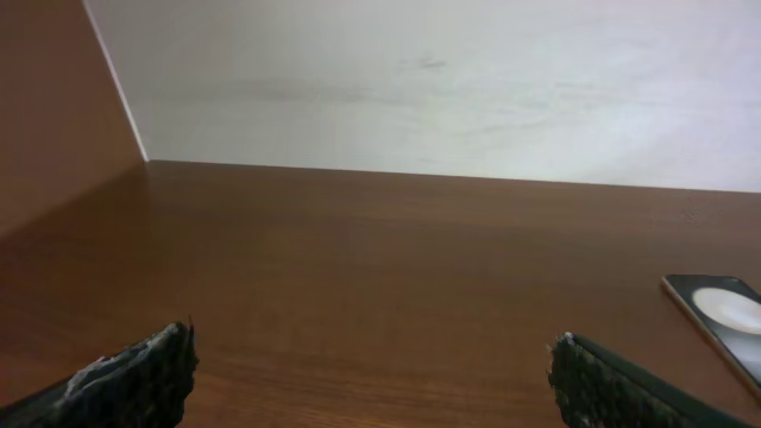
Q: What is the projected distance from the fingertips to the phone @ <719, 302> along the approach direction? I need it in cm.
A: Approximately 20.7 centimeters
Q: Tell me the sideways offset of the phone @ <719, 302> relative to the end effector. I need it in cm.
A: Right 30.9 centimeters
